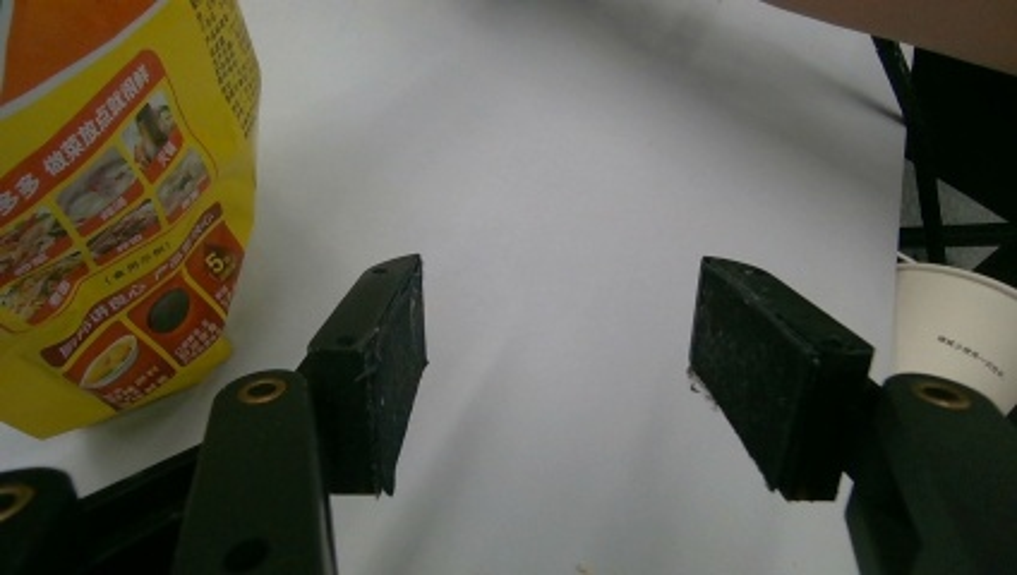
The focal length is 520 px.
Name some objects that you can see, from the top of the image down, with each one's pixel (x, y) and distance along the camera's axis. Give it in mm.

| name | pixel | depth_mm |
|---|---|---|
| yellow food packet | [128, 128] | 99 |
| white paper cup | [955, 324] | 239 |

